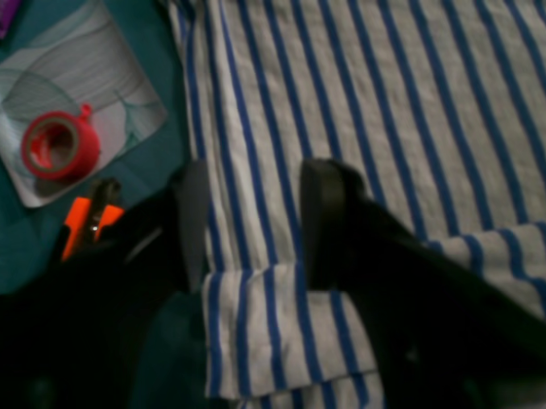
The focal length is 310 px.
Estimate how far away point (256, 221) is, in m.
0.186
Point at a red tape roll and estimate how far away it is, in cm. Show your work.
Location: (60, 145)
Edge pixels: (21, 155), (98, 138)
Size in the image = sqrt((98 - 21)^2 + (155 - 138)^2) = 79 px
Actual size: about 5.1 cm
Depth = focal length * actual size / size in the image = 310 * 5.1 / 79 = 20.0 cm
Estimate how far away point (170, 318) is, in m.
0.192
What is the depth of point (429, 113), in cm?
18.3
